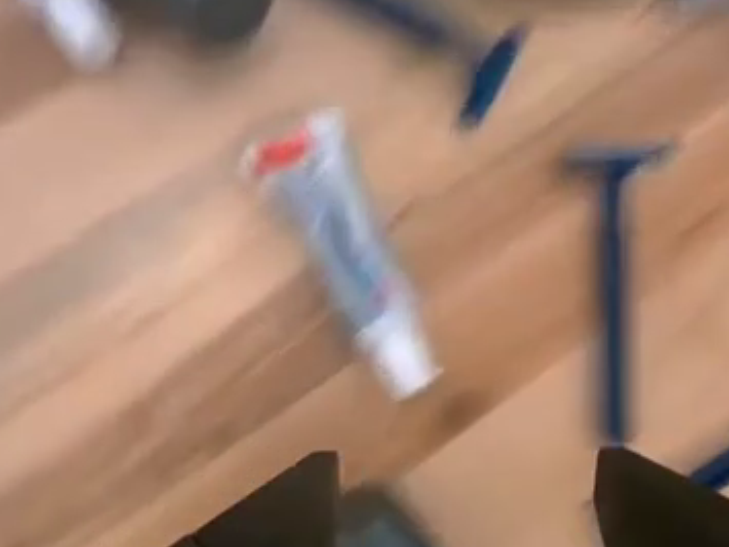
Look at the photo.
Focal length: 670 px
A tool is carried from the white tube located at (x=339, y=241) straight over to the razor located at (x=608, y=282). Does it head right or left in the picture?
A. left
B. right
B
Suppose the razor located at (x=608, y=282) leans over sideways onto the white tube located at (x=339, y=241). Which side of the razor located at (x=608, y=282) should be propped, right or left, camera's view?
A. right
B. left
B
